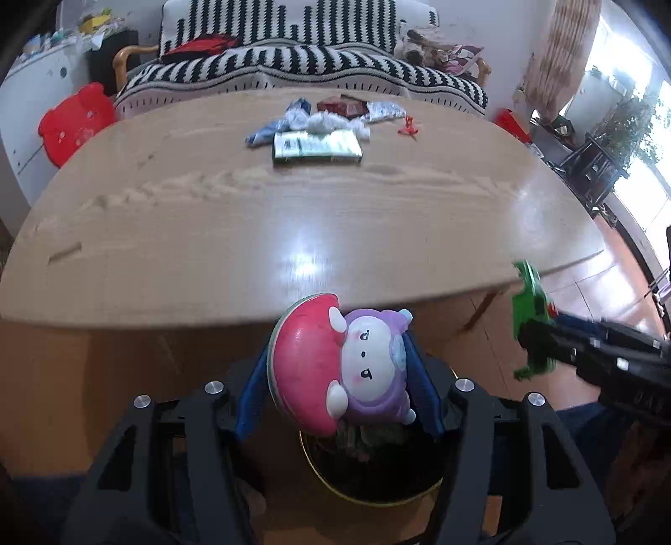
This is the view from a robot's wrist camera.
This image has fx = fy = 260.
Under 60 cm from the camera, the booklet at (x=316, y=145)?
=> yep
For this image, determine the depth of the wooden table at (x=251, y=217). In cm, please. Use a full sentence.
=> From the viewpoint of this photo, the wooden table at (x=251, y=217) is 21.9 cm away.
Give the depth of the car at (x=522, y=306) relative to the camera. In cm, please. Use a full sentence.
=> The car at (x=522, y=306) lies at roughly 13.1 cm from the camera.
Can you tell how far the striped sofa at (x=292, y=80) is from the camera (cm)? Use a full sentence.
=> The distance from the camera to the striped sofa at (x=292, y=80) is 72.8 cm.
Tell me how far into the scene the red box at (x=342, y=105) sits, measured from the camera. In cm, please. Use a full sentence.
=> From the lens, the red box at (x=342, y=105) is about 34.8 cm away.
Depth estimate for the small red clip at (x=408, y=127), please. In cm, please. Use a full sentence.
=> Seen from the camera, the small red clip at (x=408, y=127) lies at a depth of 39.3 cm.
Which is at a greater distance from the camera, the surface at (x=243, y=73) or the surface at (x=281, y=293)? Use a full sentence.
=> Of the surface at (x=243, y=73) and the surface at (x=281, y=293), the one farther from the camera is the surface at (x=243, y=73).
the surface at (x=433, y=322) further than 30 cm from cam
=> yep
